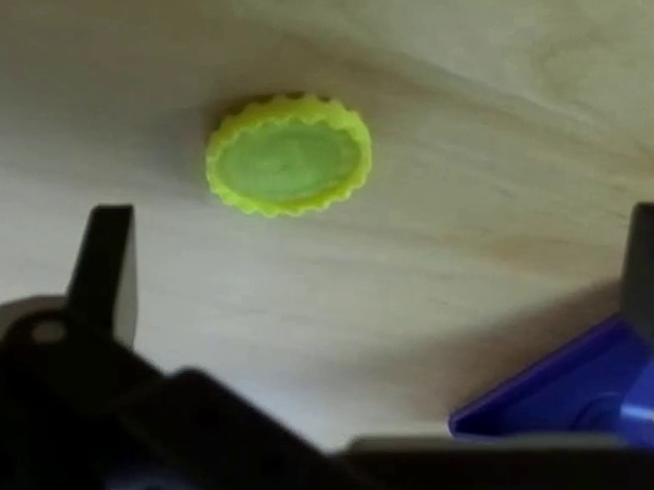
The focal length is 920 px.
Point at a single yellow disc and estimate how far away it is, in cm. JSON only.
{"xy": [290, 156], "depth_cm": 17.3}
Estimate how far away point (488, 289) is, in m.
0.23
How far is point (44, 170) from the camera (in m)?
0.18
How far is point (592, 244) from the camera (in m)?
0.22
